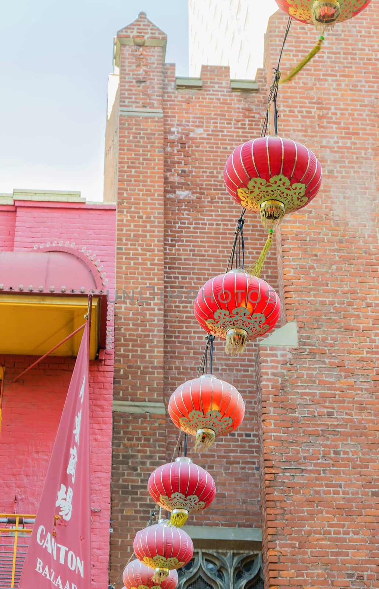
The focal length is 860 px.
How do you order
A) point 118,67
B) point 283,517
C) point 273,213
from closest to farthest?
point 273,213
point 283,517
point 118,67

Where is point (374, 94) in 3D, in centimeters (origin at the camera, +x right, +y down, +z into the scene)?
(271, -293, 1256)

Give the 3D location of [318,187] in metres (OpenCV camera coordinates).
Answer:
(1.08, -0.89, 7.19)

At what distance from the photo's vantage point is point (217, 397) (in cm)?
831

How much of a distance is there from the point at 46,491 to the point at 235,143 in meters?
6.94

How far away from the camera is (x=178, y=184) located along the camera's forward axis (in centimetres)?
1272

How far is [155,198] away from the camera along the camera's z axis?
12289 mm

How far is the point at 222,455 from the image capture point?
37.0ft

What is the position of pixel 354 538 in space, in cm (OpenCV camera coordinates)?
(188, 277, 975)

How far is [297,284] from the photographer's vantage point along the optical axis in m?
11.1

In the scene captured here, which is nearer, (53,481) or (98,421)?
(53,481)

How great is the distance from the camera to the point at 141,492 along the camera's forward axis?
34.9ft

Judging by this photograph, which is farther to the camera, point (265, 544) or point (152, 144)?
point (152, 144)

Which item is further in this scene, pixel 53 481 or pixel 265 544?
pixel 265 544

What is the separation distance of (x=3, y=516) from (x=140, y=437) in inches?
91.6

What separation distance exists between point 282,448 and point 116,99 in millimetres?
6559

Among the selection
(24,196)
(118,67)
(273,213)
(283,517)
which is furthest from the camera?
(118,67)

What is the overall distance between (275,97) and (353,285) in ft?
12.8

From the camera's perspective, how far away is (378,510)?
32.6ft

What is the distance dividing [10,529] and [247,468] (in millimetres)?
3566

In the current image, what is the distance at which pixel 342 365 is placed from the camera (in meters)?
10.7

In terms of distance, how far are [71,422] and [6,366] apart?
2.59 meters

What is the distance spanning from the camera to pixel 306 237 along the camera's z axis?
11391 millimetres
